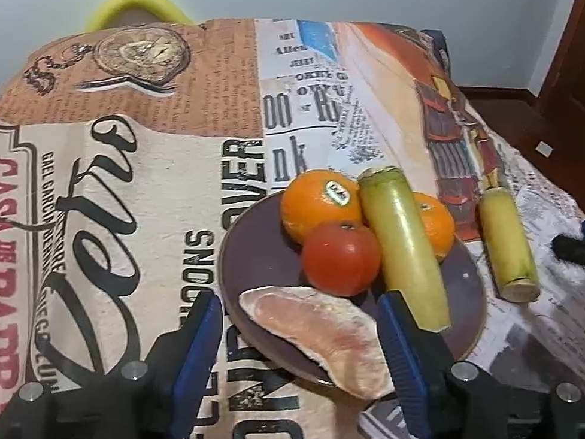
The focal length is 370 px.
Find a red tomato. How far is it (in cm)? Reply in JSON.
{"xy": [341, 259], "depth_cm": 21.3}
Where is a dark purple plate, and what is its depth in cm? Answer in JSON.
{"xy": [244, 257], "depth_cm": 25.3}
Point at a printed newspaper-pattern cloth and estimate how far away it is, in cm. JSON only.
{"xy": [91, 191], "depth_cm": 26.2}
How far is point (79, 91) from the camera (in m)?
0.34
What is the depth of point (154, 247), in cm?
26.6
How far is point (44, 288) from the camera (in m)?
0.20
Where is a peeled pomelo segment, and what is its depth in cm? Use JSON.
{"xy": [322, 338], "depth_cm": 19.6}
